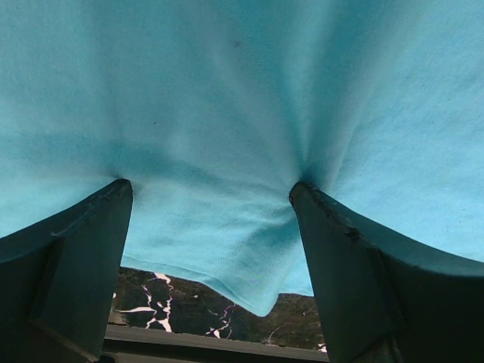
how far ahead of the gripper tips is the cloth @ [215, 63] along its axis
~1.0cm.
